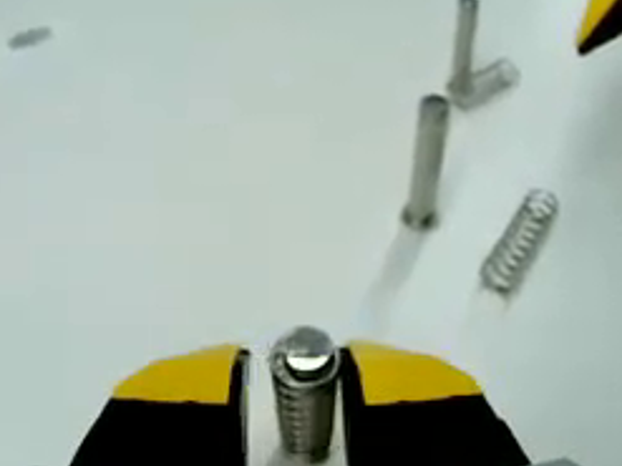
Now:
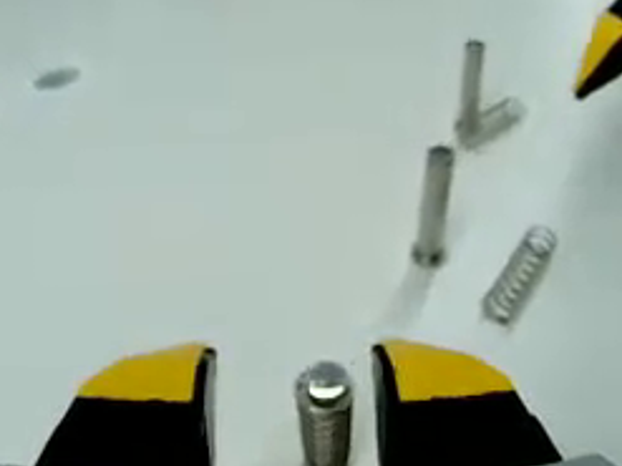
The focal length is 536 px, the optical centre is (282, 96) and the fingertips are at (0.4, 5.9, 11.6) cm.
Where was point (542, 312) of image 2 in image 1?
[542, 281]
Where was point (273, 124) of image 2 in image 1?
[254, 83]
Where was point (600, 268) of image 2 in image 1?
[601, 236]
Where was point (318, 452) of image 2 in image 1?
[297, 433]
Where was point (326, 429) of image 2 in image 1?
[306, 408]
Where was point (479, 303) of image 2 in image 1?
[477, 271]
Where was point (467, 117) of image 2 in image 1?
[459, 77]
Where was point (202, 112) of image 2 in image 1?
[181, 71]
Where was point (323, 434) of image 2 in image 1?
[303, 414]
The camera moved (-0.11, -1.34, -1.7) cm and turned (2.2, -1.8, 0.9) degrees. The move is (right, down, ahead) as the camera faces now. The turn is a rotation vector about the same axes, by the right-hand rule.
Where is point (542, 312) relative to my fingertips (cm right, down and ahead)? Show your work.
Same point in image 1: (542, 281)
Lens distortion: too large to triangulate
Depth ~ 19.4 cm
Right of the camera ~ 11.0 cm
Down from the camera ~ 9.1 cm
From the fingertips = (right, down, depth) - fingertips = (11.0, 9.1, 19.4) - (0.4, 5.9, 11.6) = (10.6, 3.2, 7.8) cm
Is that point where the fingertips would close? no
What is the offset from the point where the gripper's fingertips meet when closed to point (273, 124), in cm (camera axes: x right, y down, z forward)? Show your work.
Same point in image 1: (254, 83)
Lens distortion: small
With the camera's turn undone = (254, 83) rotated by (-2.2, 1.8, -0.9) degrees = (271, 104)
Disparity in y = 104 - 124 = -20 px
Pixels from centre = 104 - 96 = 8 px
Depth = (focal length * move down - pixels from centre * move ahead) / disparity = (536 * (-1.34) - 8 * (-1.7)) / (-20) = (-718.24 - (-13.6)) / (-20) = -704.64 / (-20) = 35.2 cm
Right of the camera = (x - centre x) * depth / focal length = (273 - 282) * 35.2 / 536 = -0.6 cm
Down from the camera = (y - centre y) * depth / focal length = (124 - 96) * 35.2 / 536 = 1.8 cm
From the fingertips = (right, down, depth) - fingertips = (-0.6, 1.8, 35.2) - (0.4, 5.9, 11.6) = (-1.0, -4.1, 23.6) cm
Is that point where the fingertips would close? no
